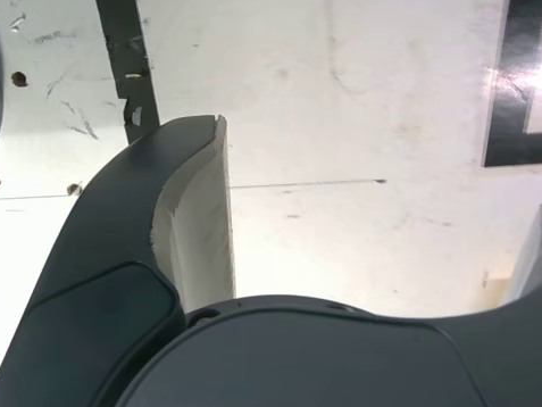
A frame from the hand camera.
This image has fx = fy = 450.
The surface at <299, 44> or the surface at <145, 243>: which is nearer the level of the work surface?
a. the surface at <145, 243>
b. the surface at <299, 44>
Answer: b.
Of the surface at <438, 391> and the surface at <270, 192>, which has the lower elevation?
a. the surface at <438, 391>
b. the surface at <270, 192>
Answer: b.
